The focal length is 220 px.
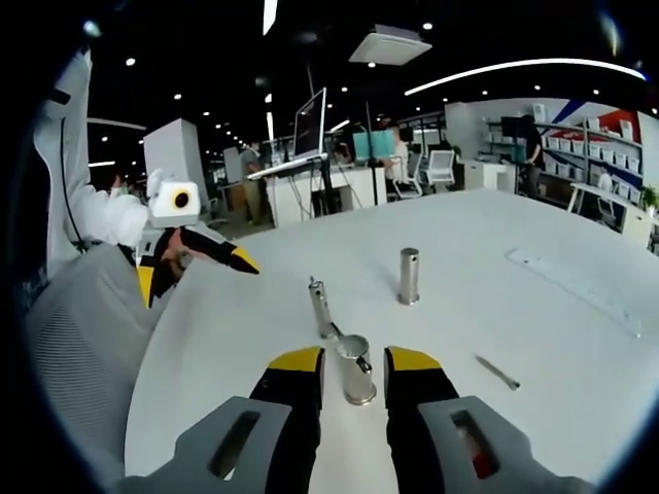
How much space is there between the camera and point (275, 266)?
1.230 ft

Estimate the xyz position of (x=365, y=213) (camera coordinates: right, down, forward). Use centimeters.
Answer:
(5.9, -10.6, 59.9)

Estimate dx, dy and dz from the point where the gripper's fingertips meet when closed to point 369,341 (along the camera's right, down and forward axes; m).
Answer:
(0.021, 0.025, 0.074)

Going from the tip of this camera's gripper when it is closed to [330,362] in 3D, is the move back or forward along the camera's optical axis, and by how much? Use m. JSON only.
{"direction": "forward", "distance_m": 0.055}

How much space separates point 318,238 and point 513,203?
2.219 feet

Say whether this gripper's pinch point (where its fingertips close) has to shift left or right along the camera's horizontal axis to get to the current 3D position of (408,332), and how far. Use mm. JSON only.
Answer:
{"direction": "right", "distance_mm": 60}

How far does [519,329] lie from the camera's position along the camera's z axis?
0.537 feet

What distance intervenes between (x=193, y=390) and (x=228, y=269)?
276mm

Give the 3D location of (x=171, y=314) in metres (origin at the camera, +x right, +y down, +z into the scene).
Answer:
(-0.276, 0.100, 0.258)

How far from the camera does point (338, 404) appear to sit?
0.458 ft

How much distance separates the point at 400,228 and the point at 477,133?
5.606 metres

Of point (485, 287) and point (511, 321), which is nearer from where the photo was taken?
point (511, 321)

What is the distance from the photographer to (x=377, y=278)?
0.989ft

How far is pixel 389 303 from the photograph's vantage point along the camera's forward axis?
0.813 ft

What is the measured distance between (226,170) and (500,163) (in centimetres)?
597.7

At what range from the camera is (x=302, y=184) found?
6.125 feet

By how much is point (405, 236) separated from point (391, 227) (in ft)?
0.190

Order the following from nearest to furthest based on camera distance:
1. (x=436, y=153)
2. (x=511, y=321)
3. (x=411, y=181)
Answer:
(x=511, y=321)
(x=411, y=181)
(x=436, y=153)

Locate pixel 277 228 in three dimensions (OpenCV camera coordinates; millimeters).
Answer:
(-181, -63, 576)

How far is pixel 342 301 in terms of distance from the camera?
265mm

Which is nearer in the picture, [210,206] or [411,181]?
[411,181]

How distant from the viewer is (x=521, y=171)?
2828 millimetres

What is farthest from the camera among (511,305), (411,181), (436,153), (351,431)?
(436,153)

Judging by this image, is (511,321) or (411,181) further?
(411,181)

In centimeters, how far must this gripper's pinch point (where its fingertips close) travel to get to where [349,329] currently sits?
9.4

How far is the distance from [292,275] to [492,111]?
597.6 cm

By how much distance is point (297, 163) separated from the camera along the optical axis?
62.1 centimetres
